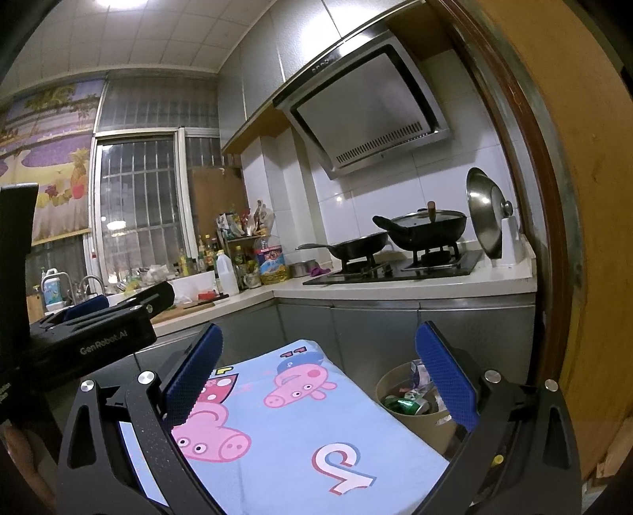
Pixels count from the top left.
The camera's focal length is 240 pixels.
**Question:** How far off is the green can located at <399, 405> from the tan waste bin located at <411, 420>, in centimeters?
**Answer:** 5.7

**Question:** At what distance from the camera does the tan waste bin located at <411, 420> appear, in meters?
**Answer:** 0.348

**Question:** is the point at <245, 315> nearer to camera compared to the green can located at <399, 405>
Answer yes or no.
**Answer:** No.

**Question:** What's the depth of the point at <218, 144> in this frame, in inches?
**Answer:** 71.3

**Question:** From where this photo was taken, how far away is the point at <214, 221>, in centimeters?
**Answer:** 165.8

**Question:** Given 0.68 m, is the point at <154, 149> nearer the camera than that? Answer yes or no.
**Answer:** No.

